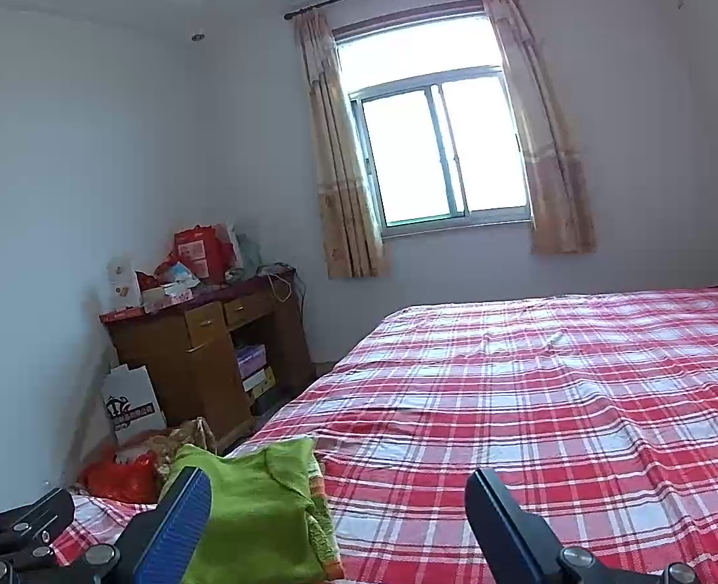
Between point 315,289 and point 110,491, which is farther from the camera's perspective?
point 315,289

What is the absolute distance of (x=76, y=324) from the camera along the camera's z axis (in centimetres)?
167.9

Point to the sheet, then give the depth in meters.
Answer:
(594, 425), 0.523 meters

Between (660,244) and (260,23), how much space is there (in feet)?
10.376

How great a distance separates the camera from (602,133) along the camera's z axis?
200.1 cm

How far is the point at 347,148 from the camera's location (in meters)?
2.460

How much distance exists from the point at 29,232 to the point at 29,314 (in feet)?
1.331

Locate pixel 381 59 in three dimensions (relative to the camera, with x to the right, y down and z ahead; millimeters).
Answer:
(177, -1624, 2474)

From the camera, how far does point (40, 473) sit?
128.5 cm

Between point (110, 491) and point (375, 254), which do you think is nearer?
point (110, 491)

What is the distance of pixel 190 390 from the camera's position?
5.698ft

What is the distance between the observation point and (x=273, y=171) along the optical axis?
272.9 cm

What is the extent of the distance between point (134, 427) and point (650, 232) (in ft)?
10.204

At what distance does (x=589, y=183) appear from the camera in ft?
6.836

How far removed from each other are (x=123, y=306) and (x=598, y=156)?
2792 millimetres

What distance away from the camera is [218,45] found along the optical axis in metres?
2.725

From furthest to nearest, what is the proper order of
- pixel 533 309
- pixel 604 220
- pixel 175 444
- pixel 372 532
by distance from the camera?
pixel 604 220
pixel 175 444
pixel 533 309
pixel 372 532

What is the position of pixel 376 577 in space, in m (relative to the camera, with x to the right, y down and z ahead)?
(0.021, 0.270, 0.319)
